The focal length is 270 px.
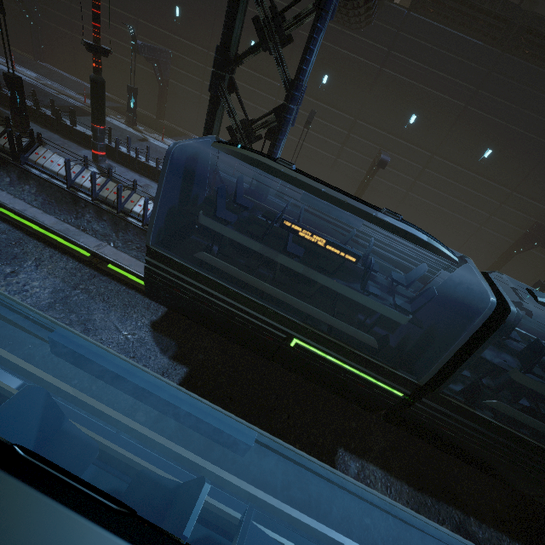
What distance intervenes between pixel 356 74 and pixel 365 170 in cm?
630

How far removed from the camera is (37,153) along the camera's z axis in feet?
38.2

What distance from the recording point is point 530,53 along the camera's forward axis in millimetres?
15820

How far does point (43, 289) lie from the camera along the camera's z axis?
8758 millimetres

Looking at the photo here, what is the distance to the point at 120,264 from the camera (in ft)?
31.9

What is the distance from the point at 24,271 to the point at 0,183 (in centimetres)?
541

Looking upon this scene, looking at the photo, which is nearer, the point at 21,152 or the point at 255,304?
the point at 255,304

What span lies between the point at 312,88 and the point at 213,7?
28.2ft

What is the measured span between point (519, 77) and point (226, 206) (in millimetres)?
20169

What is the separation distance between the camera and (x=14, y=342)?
7.29 meters

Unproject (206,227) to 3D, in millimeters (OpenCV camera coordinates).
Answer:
(-2312, -1566, 9547)

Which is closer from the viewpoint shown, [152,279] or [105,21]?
[152,279]

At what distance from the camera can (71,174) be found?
1154 cm

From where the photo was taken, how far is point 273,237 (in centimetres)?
794

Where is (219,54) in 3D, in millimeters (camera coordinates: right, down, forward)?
(-1657, -6801, 8484)

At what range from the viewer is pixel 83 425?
12.4 ft

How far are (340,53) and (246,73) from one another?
6708mm

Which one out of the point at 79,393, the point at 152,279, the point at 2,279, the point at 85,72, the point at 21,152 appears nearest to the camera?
the point at 79,393

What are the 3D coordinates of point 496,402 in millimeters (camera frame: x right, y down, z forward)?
(5536, 3204, 6723)

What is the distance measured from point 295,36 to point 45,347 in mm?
22313

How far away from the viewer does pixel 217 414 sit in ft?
7.41

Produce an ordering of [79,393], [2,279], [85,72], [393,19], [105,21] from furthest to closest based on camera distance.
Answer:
[85,72], [105,21], [393,19], [2,279], [79,393]

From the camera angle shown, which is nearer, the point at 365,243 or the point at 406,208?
the point at 365,243
